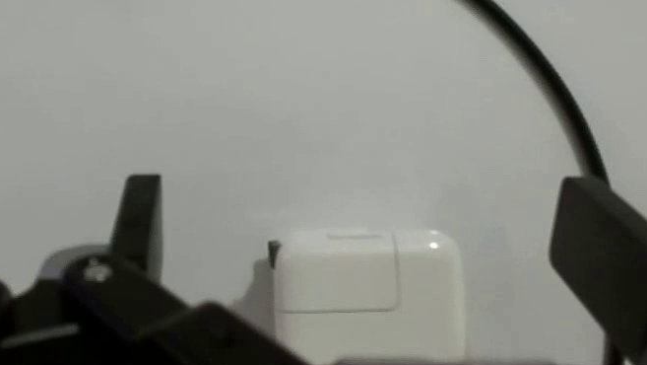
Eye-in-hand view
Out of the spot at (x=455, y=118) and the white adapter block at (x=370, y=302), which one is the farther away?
The spot at (x=455, y=118) is further away.

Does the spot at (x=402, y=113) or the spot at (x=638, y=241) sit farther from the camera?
The more distant is the spot at (x=402, y=113).

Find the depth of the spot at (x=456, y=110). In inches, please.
Somewhere near 8.1 inches.

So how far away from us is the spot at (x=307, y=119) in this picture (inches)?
Roughly 7.9 inches.

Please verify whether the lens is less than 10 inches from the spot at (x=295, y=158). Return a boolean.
true

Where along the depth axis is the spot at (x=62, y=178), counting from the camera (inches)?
Around 7.7 inches.

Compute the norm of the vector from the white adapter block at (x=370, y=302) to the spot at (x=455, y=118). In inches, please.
Roughly 2.5 inches in a straight line.

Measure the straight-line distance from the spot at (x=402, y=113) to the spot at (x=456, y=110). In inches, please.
They're about 0.6 inches apart.

